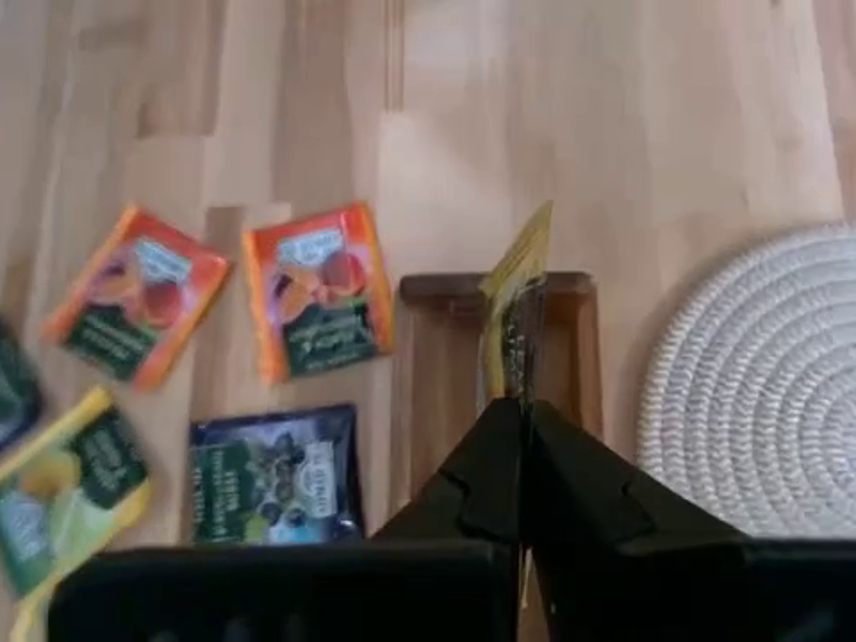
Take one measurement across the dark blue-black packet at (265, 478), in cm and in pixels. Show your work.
Actual size: about 7.5 cm
Edges: (192, 484), (358, 472)
Apparent size = sqrt((358 - 192)^2 + (484 - 472)^2) = 166 px
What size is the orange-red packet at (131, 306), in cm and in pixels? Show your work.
Actual size: about 7.5 cm
Edges: (96, 365), (179, 230)
Apparent size = sqrt((179 - 96)^2 + (365 - 230)^2) = 158 px
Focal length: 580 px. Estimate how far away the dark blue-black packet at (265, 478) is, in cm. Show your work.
Distance from the camera = focal length * actual size / apparent size = 580 * 7.5 / 166 = 26.2 cm
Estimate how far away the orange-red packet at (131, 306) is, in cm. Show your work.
Distance from the camera = focal length * actual size / apparent size = 580 * 7.5 / 158 = 27.5 cm
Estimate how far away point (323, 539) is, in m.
0.250
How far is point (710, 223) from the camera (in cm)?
27.4
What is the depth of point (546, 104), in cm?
29.2
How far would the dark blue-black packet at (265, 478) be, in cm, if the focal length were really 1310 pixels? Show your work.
Distance from the camera = focal length * actual size / apparent size = 1310 * 7.5 / 166 = 59.2 cm
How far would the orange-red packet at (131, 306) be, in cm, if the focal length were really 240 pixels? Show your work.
Distance from the camera = focal length * actual size / apparent size = 240 * 7.5 / 158 = 11.4 cm
